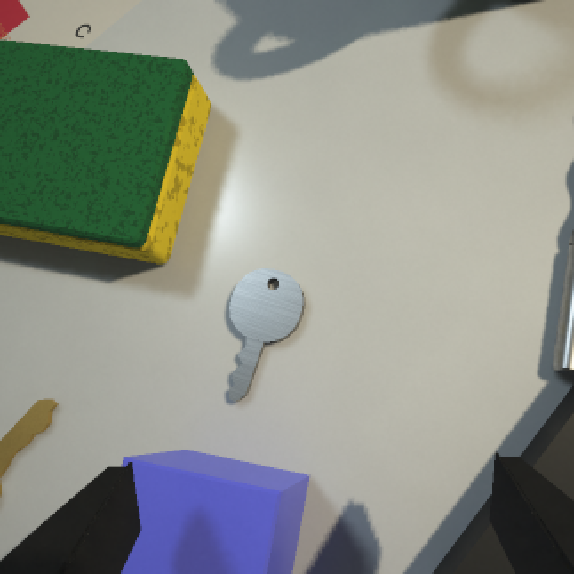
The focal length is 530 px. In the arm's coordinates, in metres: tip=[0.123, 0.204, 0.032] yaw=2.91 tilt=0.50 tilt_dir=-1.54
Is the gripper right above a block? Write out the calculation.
Block: pixel (207, 550)
Where the gripper would land: (340, 470)
Error right in the picture ≈ -0.026 m
Error up in the picture ≈ -0.014 m
Picture right, in the arm's axes = (cos(yaw), sin(yaw)) = (cos(2.91), sin(2.91)) = (-0.973, 0.230)
Picture up, in the arm's axes = (-sin(yaw), cos(yaw)) = (-0.230, -0.973)
Move = error right * picture right + error up * picture up = -0.026 * (-0.973, 0.230) + (-0.014) * (-0.230, -0.973) = (0.029, 0.008) m
New position = tip + move = (0.123, 0.204) + (0.029, 0.008) = (0.152, 0.212) m
Distance to move = sqrt(0.029^2 + 0.008^2) = 0.030 m
Lined up (within 0.02 m)? 0.030 >= 0.02, so no
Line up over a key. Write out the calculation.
Key: pixel (262, 318)
Where the gripper would land: (340, 470)
Error right in the picture ≈ -0.022 m
Error up in the picture ≈ 0.047 m
Picture right, in the arm's axes = (cos(yaw), sin(yaw)) = (cos(2.91), sin(2.91)) = (-0.973, 0.230)
Picture up, in the arm's axes = (-sin(yaw), cos(yaw)) = (-0.230, -0.973)
Move = error right * picture right + error up * picture up = -0.022 * (-0.973, 0.230) + 0.047 * (-0.230, -0.973) = (0.011, -0.051) m
New position = tip + move = (0.123, 0.204) + (0.011, -0.051) = (0.134, 0.153) m
Distance to move = sqrt(0.011^2 + (-0.051)^2) = 0.052 m
Lined up to begin with (within 0.02 m)? 0.052 >= 0.02, so no
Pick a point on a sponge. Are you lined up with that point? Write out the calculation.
Sponge: pixel (52, 144)
Where the gripper would land: (340, 470)
Error right in the picture ≈ -0.085 m
Error up in the picture ≈ 0.102 m
Picture right, in the arm's axes = (cos(yaw), sin(yaw)) = (cos(2.91), sin(2.91)) = (-0.973, 0.230)
Picture up, in the arm's axes = (-sin(yaw), cos(yaw)) = (-0.230, -0.973)
Move = error right * picture right + error up * picture up = -0.085 * (-0.973, 0.230) + 0.102 * (-0.230, -0.973) = (0.059, -0.119) m
New position = tip + move = (0.123, 0.204) + (0.059, -0.119) = (0.182, 0.085) m
Distance to move = sqrt(0.059^2 + (-0.119)^2) = 0.133 m
Lined up (within 0.02 m)? 0.133 >= 0.02, so no
